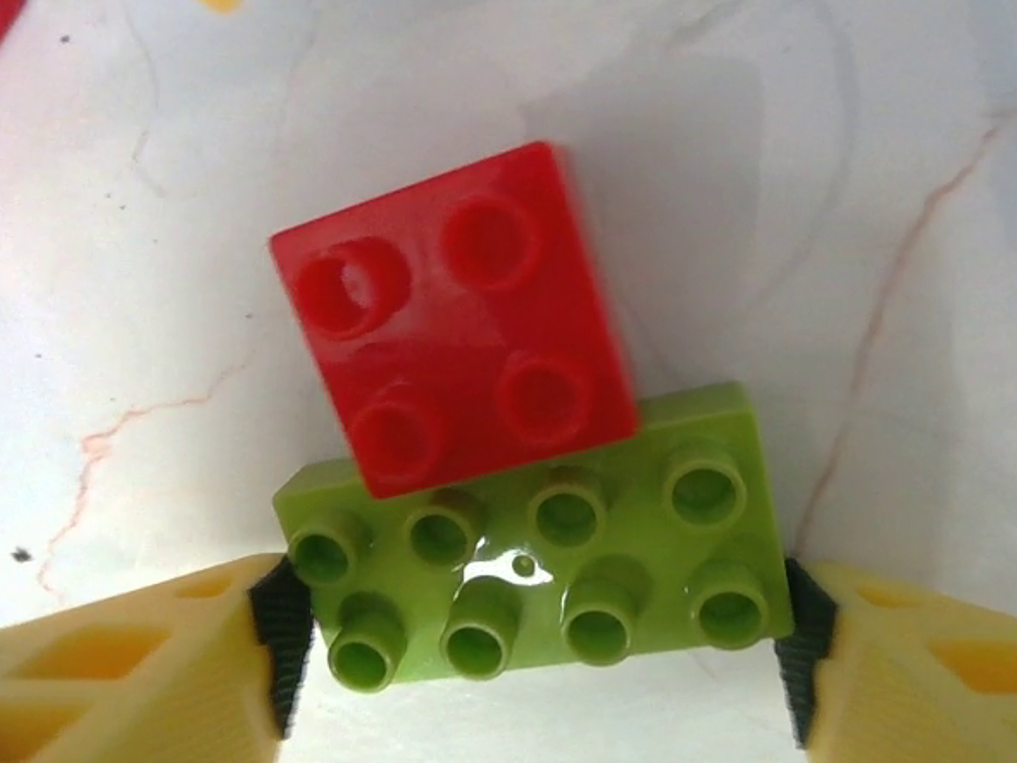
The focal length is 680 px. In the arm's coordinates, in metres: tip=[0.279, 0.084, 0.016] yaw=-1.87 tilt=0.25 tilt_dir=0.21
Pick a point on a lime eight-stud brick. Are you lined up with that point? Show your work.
Lime eight-stud brick: at (538, 565)
Where the gripper would land: (544, 591)
Error right in the image ≈ 0.000 m
Error up in the image ≈ 0.007 m
Image right, in the arm's axes = (cos(yaw), sin(yaw)) = (cos(-1.87), sin(-1.87)) = (-0.295, -0.956)
Image up, in the arm's axes = (-sin(yaw), cos(yaw)) = (0.956, -0.295)
Move = error right × image right + error up × image up = 0.000 × (-0.295, -0.956) + 0.007 × (0.956, -0.295) = (0.007, -0.002) m
Target = tip + move = (0.279, 0.084) + (0.007, -0.002) = (0.286, 0.082) m
Length of the move = √(0.007² + (-0.002)²) = 0.007 m
Lined up (within 0.02 m)? 0.007 < 0.02, so yes
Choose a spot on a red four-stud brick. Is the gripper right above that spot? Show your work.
Red four-stud brick: at (452, 316)
Where the gripper would land: (544, 591)
Error right in the image ≈ -0.008 m
Error up in the image ≈ 0.043 m
Image right, in the arm's axes = (cos(yaw), sin(yaw)) = (cos(-1.87), sin(-1.87)) = (-0.295, -0.956)
Image up, in the arm's axes = (-sin(yaw), cos(yaw)) = (0.956, -0.295)
Move = error right × image right + error up × image up = -0.008 × (-0.295, -0.956) + 0.043 × (0.956, -0.295) = (0.043, -0.005) m
Target = tip + move = (0.279, 0.084) + (0.043, -0.005) = (0.322, 0.079) m
Length of the move = √(0.043² + (-0.005)²) = 0.043 m
Lined up (within 0.02 m)? 0.043 ≥ 0.02, so no
